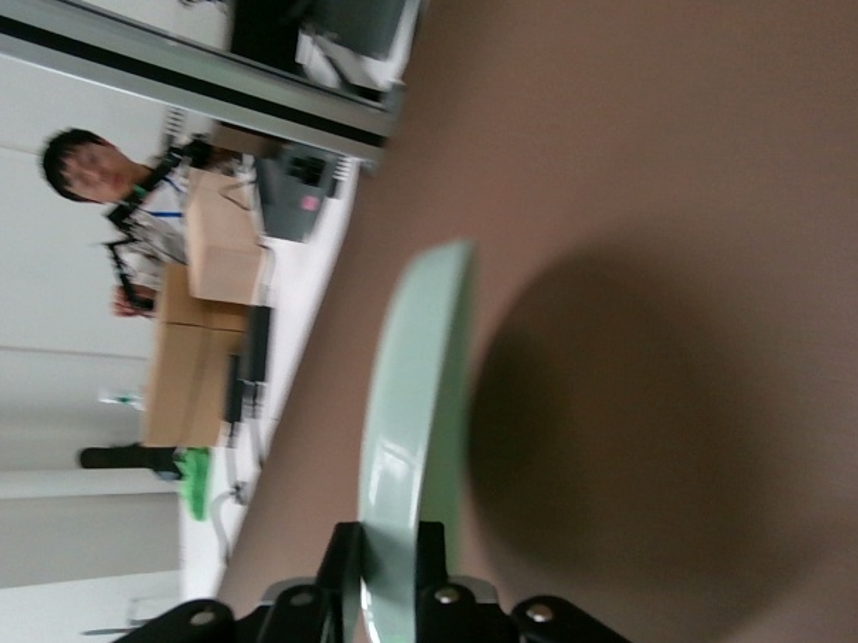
Are the gripper fingertips closer than 7 centimetres to the plate at pixel column 414, row 427? Return a boolean.
Answer: true
